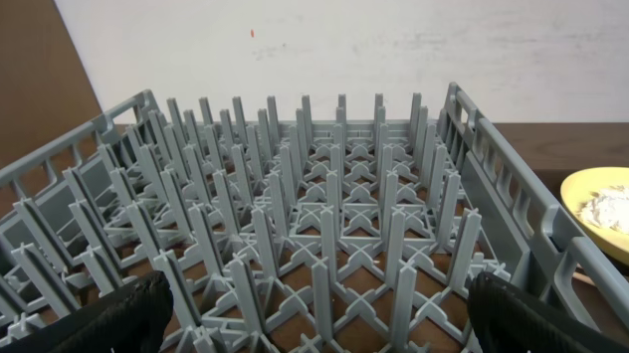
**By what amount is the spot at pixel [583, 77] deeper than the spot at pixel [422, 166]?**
109 millimetres

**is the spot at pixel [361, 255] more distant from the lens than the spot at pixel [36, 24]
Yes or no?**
no

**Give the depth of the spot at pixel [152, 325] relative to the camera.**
86 millimetres

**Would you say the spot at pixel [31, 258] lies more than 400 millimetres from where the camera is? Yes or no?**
no

